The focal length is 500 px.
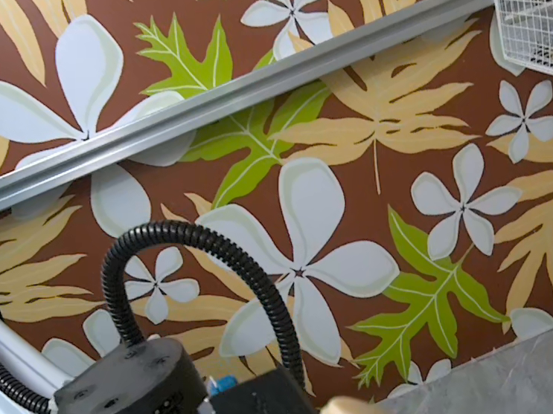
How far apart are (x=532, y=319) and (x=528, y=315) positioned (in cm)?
1.0

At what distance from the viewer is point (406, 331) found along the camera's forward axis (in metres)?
0.68

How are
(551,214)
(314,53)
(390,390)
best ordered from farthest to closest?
(390,390) > (551,214) > (314,53)

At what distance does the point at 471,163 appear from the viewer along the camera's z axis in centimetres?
63.1

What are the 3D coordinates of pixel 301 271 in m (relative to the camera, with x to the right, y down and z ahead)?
(0.035, 0.081, 0.655)

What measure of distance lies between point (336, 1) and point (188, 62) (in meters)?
0.17

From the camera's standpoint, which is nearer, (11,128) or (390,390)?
(11,128)

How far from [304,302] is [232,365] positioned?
0.13 metres

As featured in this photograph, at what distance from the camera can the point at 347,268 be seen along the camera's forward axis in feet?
2.15

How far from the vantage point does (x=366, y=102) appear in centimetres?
61.3

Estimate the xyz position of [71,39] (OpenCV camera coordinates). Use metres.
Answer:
(-0.205, -0.157, 0.598)

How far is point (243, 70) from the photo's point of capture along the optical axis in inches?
23.83

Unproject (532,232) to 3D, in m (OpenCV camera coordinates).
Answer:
(0.356, 0.031, 0.653)

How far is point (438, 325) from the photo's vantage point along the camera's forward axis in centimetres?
68.0

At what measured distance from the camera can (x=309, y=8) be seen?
0.59 metres

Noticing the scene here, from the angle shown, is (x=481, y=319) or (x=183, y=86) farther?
(x=481, y=319)

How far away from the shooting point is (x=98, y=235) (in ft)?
2.10

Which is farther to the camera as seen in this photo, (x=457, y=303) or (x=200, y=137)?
(x=457, y=303)

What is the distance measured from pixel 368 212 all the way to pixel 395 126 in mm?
104

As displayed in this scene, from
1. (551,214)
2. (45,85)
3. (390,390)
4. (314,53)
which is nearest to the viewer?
(314,53)

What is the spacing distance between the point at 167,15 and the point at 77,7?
88 millimetres

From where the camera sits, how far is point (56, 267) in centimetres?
64.7

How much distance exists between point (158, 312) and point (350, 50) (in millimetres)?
378
